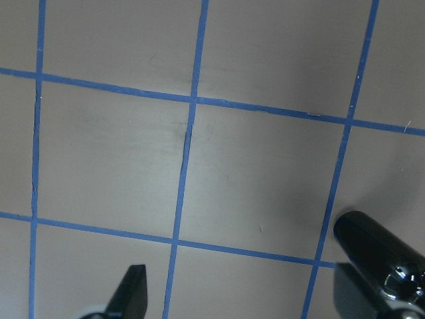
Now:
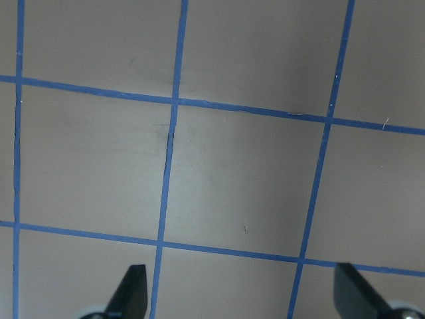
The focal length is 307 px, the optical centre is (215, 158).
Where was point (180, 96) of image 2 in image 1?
[198, 95]
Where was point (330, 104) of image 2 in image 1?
[350, 105]
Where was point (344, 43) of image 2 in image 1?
[367, 43]
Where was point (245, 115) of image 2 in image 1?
[263, 115]
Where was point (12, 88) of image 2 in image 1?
[32, 84]
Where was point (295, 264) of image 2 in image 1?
[311, 266]
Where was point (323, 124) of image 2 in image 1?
[342, 126]
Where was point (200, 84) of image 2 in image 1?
[219, 83]
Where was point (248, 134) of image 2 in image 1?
[266, 134]
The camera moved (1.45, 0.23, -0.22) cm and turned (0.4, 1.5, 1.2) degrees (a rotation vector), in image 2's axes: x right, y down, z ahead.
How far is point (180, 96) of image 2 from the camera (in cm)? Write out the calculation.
Match in image 1: (198, 95)
Lens distortion: small
Corrected for the turn = (198, 95) rotated by (-0.4, -1.5, -1.2) degrees = (189, 98)
Shift in x = 189 − 180 = 9 px, too small to triangulate
Estimated depth ≈ 47.3 cm
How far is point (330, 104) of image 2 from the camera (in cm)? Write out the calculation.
Match in image 1: (350, 105)
Lens distortion: small
Corrected for the turn = (350, 105) rotated by (-0.4, -1.5, -1.2) degrees = (339, 105)
Shift in x = 339 − 330 = 9 px, too small to triangulate
Estimated depth ≈ 47.3 cm
